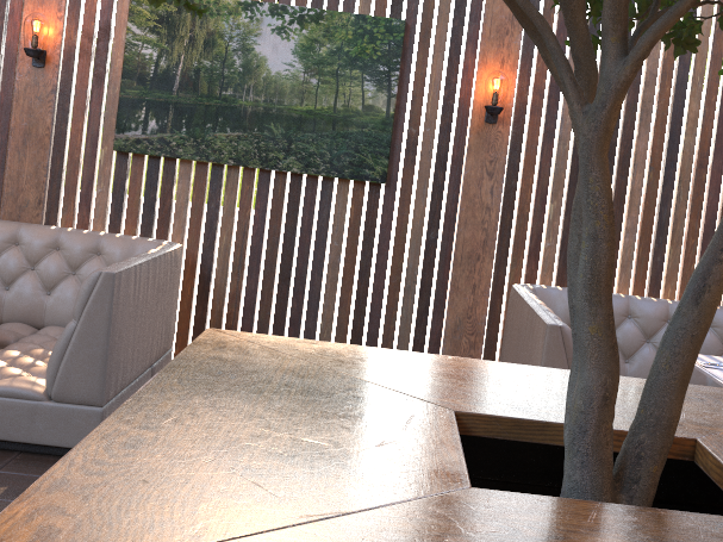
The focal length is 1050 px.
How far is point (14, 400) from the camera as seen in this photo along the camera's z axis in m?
4.82

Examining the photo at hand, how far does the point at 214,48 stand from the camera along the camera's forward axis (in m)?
6.29

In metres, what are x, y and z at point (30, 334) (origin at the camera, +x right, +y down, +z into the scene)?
(-1.85, 0.35, 6.07)

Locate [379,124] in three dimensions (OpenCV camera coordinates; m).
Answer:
(0.11, -0.88, 6.30)

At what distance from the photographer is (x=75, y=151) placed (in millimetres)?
6454

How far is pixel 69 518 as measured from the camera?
1.40 m

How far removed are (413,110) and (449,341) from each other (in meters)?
1.43

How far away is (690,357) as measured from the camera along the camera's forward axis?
1.89 metres

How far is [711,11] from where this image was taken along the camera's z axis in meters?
6.23

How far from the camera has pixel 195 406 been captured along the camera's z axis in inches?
79.6

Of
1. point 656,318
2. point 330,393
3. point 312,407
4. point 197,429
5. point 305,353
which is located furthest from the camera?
point 656,318

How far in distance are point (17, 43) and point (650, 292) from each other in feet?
13.6

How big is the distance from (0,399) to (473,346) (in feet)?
9.28

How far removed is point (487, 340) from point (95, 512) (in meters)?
5.19

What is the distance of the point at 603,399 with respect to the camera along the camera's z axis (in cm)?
186

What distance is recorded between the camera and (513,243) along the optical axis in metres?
6.42

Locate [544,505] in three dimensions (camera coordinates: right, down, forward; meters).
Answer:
(0.29, 0.36, 1.65)

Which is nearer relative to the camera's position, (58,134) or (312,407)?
(312,407)

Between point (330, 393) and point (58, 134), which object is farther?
point (58, 134)

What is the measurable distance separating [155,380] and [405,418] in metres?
0.52

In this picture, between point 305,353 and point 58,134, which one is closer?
point 305,353

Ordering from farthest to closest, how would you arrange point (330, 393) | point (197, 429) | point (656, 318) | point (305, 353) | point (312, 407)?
1. point (656, 318)
2. point (305, 353)
3. point (330, 393)
4. point (312, 407)
5. point (197, 429)

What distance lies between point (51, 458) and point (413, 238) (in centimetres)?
254
